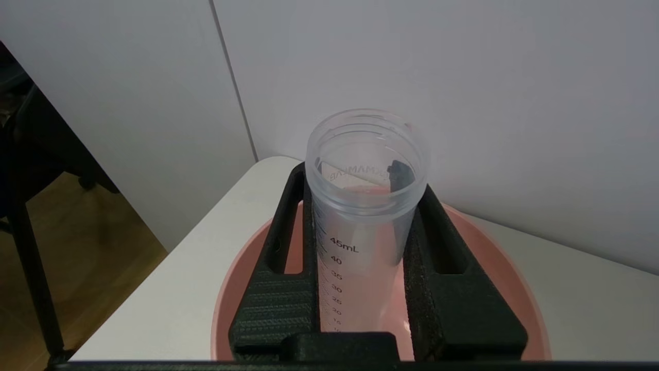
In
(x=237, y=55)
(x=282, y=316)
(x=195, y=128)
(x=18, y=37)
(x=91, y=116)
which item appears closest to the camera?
(x=282, y=316)

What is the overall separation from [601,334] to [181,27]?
387 mm

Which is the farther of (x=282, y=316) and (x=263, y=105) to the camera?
(x=263, y=105)

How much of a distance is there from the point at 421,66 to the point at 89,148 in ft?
2.096

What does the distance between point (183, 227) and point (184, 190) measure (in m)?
0.173

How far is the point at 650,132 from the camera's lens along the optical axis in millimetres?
182

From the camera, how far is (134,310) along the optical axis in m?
0.249

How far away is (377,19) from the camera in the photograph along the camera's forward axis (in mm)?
208

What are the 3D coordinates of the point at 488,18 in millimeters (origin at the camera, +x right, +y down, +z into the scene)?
(89, -90, 180)

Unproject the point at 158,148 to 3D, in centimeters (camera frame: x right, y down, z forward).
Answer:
(-23.9, -5.0, 47.1)

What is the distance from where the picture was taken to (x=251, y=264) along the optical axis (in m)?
0.186

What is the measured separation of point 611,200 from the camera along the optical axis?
21.8 centimetres

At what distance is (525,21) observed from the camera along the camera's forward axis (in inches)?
6.81

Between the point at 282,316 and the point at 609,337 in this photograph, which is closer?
the point at 282,316

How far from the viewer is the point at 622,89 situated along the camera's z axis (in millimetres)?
175

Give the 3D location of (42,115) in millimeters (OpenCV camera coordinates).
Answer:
(-593, -142, 688)

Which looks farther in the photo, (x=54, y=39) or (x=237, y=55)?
(x=54, y=39)

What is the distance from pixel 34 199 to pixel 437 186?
1909 millimetres

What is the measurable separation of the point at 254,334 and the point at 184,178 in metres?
0.482

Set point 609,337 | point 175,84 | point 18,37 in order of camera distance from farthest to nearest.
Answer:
point 18,37, point 175,84, point 609,337

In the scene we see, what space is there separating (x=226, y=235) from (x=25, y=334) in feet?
4.194

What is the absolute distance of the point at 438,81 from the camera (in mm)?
218

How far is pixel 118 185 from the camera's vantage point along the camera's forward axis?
2.272 ft
